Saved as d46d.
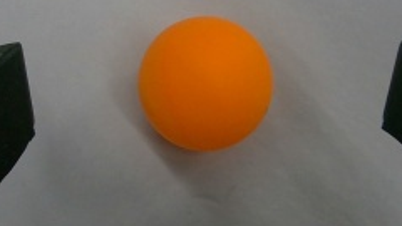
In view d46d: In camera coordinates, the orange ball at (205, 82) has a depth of 9.7 centimetres.
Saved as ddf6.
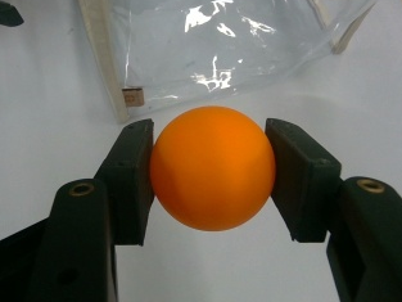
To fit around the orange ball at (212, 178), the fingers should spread 4.2 centimetres.
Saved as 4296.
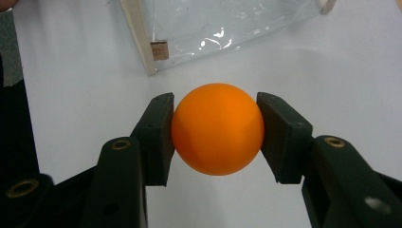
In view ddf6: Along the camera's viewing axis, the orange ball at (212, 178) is 8.4 centimetres out.
